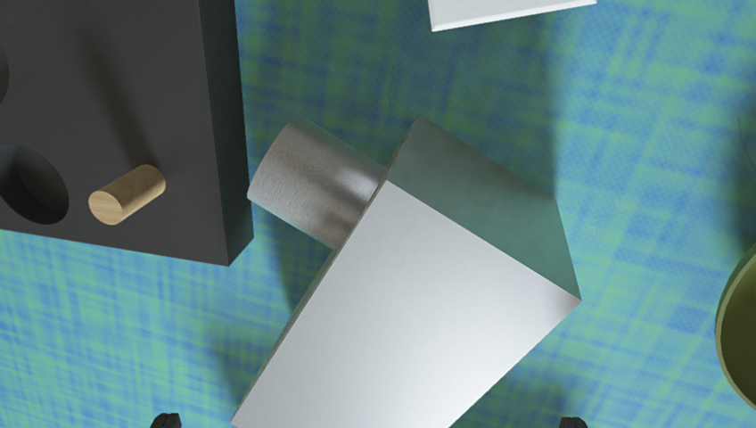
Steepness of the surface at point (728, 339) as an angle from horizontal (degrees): 53°
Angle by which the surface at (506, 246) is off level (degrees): 90°
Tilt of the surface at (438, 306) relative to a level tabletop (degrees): 0°
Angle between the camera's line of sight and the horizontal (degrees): 61°
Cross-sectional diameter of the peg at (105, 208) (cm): 1.2 centimeters
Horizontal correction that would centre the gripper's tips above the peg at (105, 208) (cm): 9.8 centimeters
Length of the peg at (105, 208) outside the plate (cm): 2.3 centimeters
